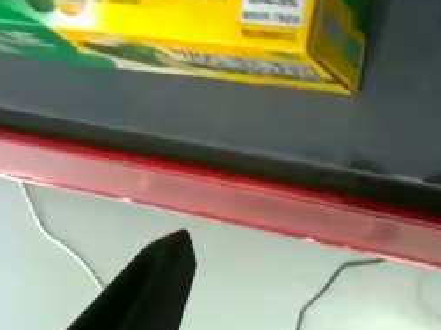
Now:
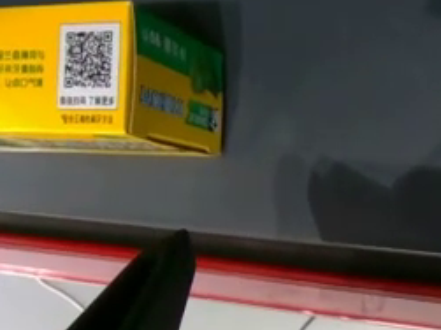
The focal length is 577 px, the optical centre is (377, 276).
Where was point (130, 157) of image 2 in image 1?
[266, 86]
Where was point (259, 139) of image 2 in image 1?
[399, 82]
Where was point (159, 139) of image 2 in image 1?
[325, 66]
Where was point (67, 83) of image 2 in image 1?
out of view
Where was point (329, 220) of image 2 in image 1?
out of view
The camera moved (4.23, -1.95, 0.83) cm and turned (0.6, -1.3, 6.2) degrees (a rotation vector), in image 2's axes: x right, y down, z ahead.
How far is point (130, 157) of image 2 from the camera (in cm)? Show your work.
Match in image 1: (266, 86)
Lens distortion: small
With the camera's turn undone = (266, 86) rotated by (-0.6, 1.3, -6.2) degrees = (260, 106)
Parallax in x = 260 - 130 = 130 px
Pixels from centre = 260 - 377 = -117 px
Depth = (focal length * move right - pixels from centre * move ahead) / parallax = (577 * 4.23 - (-117) * 0.83) / 130 = (2440.71 - (-97.11)) / 130 = 2537.82 / 130 = 19.5 cm
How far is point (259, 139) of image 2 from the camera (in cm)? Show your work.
Match in image 1: (399, 82)
Lens distortion: small
With the camera's turn undone = (399, 82) rotated by (-0.6, 1.3, -6.2) degrees = (391, 87)
Parallax in x = 391 - 259 = 132 px
Pixels from centre = 391 - 377 = 14 px
Depth = (focal length * move right - pixels from centre * move ahead) / parallax = (577 * 4.23 - 14 * 0.83) / 132 = (2440.71 - 11.62) / 132 = 2429.09 / 132 = 18.4 cm
